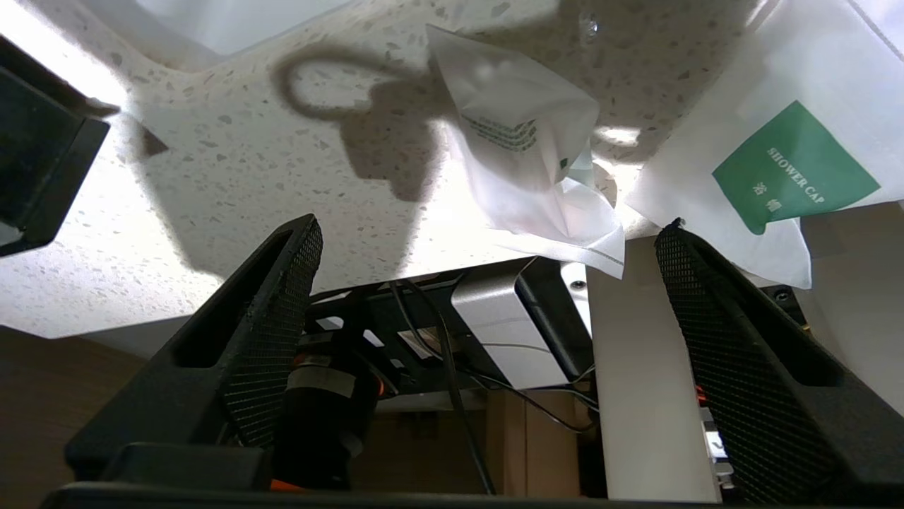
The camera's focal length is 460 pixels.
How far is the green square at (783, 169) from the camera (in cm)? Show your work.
Real span ≈ 2.6 cm
Edge pixels: (754, 133), (818, 212)
Span in pixels = √((818 - 754)² + (212 - 133)²) = 102 px
Distance from the camera = focal length × real span / span in pixels = 460 × 2.6 / 102 = 11.7 cm
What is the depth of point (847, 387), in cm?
7.2
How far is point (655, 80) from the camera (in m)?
0.131
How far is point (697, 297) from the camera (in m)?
0.099
